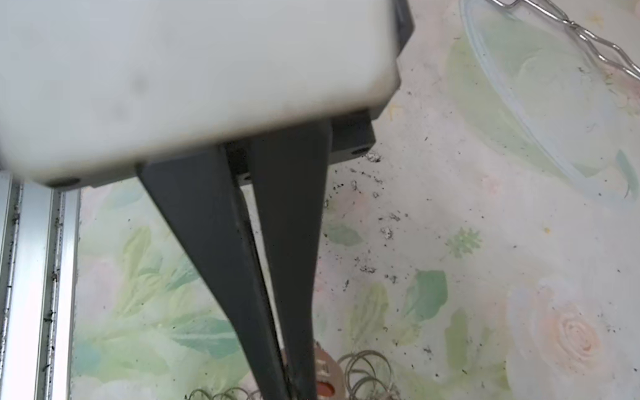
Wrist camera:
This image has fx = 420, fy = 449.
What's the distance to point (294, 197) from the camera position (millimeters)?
Approximately 104 mm.
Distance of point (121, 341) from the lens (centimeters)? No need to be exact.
That's 27 cm.
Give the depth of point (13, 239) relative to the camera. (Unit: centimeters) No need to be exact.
Depth: 30 cm.
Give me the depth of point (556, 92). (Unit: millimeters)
Maybe 471 mm.
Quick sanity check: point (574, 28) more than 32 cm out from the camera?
Yes
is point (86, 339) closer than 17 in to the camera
Yes
